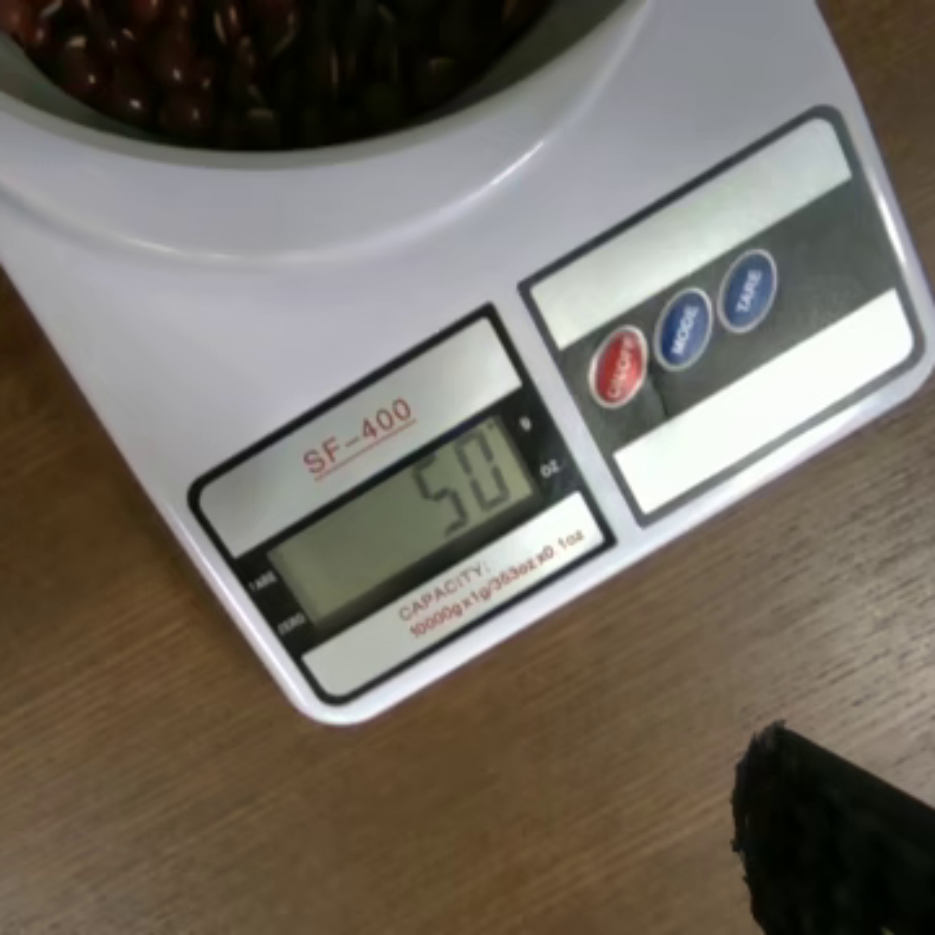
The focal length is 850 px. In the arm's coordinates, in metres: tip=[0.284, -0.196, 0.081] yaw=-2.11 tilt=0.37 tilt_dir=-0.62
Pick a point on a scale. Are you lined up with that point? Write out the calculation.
Scale: pixel (455, 346)
Where the gripper would land: (341, 607)
Error right in the image ≈ 0.022 m
Error up in the image ≈ 0.051 m
Image right, in the arm's axes = (cos(yaw), sin(yaw)) = (cos(-2.11), sin(-2.11)) = (-0.513, -0.858)
Image up, in the arm's axes = (-sin(yaw), cos(yaw)) = (0.858, -0.513)
Move = error right × image right + error up × image up = 0.022 × (-0.513, -0.858) + 0.051 × (0.858, -0.513) = (0.032, -0.045) m
Goal = tip + move = (0.284, -0.196) + (0.032, -0.045) = (0.316, -0.241) m
Distance to move = √(0.032² + (-0.045)²) = 0.055 m
Lined up (within 0.02 m)? 0.055 ≥ 0.02, so no
